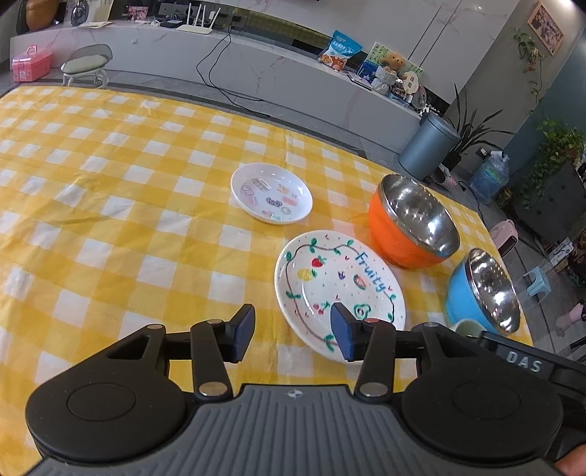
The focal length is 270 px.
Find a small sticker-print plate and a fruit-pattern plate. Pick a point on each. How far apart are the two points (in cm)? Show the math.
Small sticker-print plate: at (272, 193), depth ≈ 30.8 cm
Fruit-pattern plate: at (339, 289), depth ≈ 25.6 cm
Gap in the image plane ≈ 12.2 cm
Depth gap = 30.8 - 25.6 = 5.2 cm
Straight-line distance = √(gap in the image plane² + depth gap²) = √(12.2² + 5.2²) = 13.3 cm
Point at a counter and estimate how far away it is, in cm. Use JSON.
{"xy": [110, 190], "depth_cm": 22.7}
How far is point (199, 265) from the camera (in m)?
0.222
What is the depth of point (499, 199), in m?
2.115
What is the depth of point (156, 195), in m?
0.247
